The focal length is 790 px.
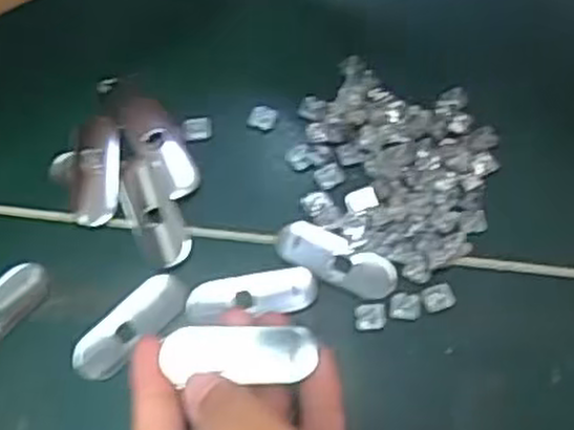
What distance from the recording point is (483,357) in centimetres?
31.0

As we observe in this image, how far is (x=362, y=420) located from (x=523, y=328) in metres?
0.074

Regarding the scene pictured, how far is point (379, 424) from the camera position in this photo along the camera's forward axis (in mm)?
298

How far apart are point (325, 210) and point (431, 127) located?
0.060 metres

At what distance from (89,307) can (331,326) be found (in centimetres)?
9.5

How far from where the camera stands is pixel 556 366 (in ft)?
1.017

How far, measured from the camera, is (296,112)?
0.349 metres

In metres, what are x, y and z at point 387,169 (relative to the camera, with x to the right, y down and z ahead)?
(0.043, -0.019, 0.338)

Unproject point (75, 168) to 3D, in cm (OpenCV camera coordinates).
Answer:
(-9.0, -2.0, 33.7)

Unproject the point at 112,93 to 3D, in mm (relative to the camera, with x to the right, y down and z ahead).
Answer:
(-78, -54, 355)

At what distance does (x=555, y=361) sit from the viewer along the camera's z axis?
1.021 feet

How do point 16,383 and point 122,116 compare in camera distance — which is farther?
point 122,116

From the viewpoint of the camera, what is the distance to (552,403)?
0.304 m

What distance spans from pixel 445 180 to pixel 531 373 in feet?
0.278

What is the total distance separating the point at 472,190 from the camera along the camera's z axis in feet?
1.094

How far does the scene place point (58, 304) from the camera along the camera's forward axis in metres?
0.312

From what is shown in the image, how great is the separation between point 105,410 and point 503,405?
0.150m

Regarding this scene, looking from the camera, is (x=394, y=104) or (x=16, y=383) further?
(x=394, y=104)

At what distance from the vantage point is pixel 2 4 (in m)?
0.292

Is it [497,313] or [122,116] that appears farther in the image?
[122,116]

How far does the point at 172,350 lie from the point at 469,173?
15.0 centimetres
